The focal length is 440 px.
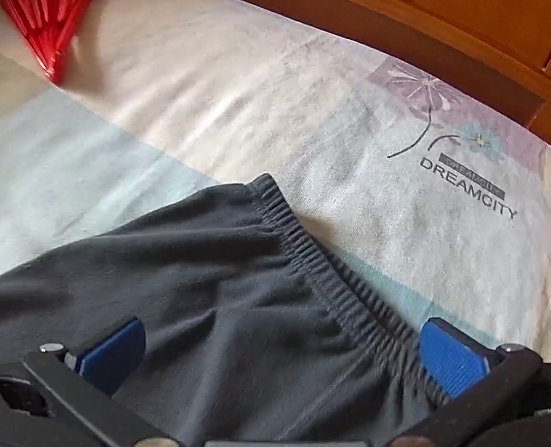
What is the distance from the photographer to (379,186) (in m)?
0.353

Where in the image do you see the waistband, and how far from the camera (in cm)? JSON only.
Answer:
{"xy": [331, 286], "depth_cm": 26.8}

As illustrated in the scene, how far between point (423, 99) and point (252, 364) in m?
0.368

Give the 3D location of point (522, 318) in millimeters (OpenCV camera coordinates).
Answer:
(189, 74, 291)

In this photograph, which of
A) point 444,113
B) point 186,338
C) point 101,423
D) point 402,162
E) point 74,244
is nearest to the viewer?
point 101,423

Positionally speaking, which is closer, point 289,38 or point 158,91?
point 158,91

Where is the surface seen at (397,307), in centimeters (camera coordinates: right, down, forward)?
(8.2, 5.7, 28.2)

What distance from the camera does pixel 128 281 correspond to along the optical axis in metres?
0.258

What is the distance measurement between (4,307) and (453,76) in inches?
21.09

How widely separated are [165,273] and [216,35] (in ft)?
1.071

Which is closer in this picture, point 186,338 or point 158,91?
point 186,338

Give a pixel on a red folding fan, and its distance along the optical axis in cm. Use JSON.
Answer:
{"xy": [49, 11], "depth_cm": 43.0}

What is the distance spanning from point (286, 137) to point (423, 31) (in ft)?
0.840

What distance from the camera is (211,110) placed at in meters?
0.382

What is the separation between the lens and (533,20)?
16.25 inches

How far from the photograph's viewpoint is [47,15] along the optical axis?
0.423m

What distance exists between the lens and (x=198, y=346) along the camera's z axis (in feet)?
0.784

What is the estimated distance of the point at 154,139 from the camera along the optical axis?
0.349 m

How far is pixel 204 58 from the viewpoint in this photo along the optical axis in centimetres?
43.8
